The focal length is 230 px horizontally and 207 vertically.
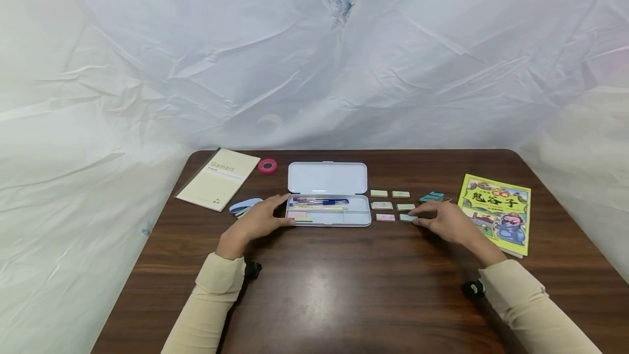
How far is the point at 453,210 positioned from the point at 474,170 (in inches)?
11.20

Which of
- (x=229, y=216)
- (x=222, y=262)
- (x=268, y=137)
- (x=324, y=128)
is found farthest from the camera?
(x=268, y=137)

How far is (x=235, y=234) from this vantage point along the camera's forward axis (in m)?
0.412

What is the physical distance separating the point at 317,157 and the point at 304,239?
0.287 m

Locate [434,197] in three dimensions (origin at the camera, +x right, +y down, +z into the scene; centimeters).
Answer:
(29.9, 6.2, 56.3)

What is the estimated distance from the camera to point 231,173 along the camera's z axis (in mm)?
643

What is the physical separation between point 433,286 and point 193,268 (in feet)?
1.586

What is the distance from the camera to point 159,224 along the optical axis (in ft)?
1.804

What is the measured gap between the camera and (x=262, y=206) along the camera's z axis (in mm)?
469

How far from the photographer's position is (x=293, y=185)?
58.0 cm

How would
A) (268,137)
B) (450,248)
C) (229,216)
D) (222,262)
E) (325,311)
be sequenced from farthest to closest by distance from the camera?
(268,137) → (229,216) → (450,248) → (325,311) → (222,262)

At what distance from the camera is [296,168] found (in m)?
0.584

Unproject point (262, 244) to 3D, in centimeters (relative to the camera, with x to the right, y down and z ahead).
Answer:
(-11.5, 17.3, 51.3)

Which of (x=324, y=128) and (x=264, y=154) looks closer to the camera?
(x=324, y=128)

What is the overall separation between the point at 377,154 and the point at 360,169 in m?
0.149

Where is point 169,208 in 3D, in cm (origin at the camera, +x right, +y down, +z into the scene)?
(-36.9, 9.5, 58.0)

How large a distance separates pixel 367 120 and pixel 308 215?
306 millimetres

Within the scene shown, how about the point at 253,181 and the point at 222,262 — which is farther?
the point at 253,181

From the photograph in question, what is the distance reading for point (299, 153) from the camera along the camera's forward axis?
0.718m

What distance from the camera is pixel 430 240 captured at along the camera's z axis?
1.638ft

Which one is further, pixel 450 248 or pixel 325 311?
pixel 450 248

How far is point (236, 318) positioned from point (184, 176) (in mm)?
424

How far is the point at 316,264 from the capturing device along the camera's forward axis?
474mm
